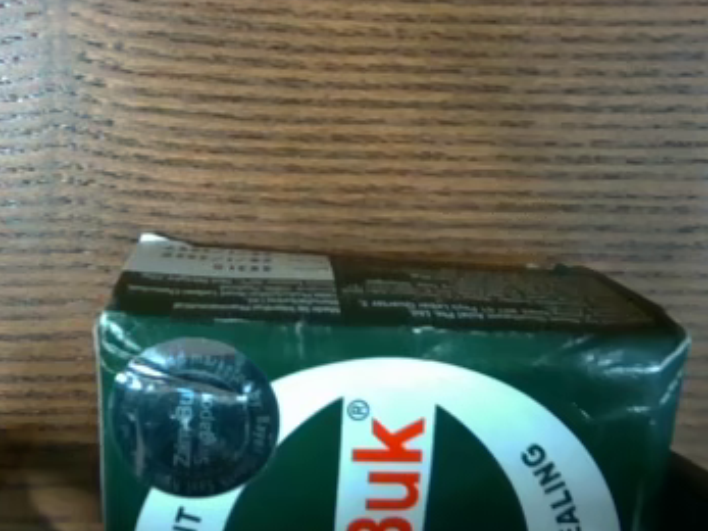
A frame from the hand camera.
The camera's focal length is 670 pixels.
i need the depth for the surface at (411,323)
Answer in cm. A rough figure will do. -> Approx. 7 cm.
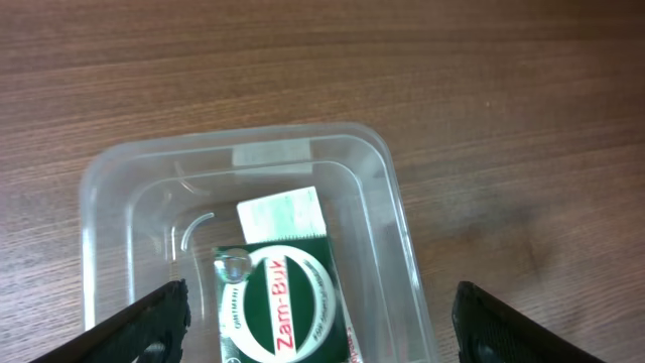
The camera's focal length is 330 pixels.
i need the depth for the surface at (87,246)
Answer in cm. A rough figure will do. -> Approx. 12 cm.
